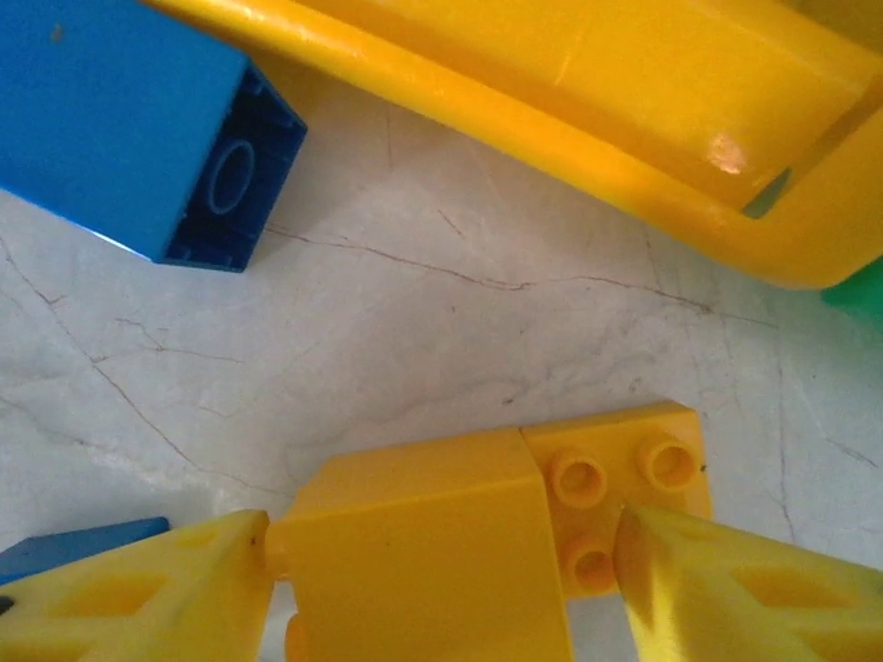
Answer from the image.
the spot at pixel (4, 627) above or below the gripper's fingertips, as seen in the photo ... below
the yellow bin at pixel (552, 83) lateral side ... right
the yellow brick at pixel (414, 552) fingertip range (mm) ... 17
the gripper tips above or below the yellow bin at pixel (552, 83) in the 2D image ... below
